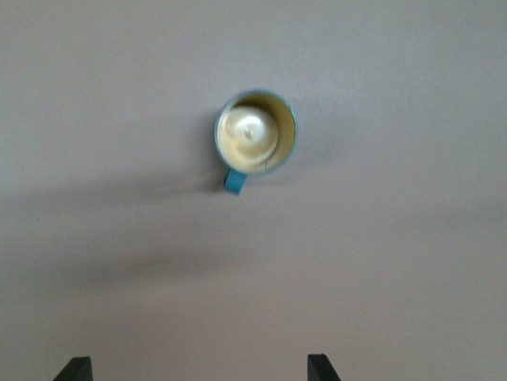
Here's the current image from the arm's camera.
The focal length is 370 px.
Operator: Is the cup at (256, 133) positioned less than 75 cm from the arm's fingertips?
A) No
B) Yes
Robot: B
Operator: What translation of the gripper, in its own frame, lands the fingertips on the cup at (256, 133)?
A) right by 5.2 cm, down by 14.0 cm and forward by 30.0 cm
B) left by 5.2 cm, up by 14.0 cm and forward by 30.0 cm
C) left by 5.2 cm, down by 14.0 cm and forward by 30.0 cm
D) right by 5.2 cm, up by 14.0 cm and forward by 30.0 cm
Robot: D
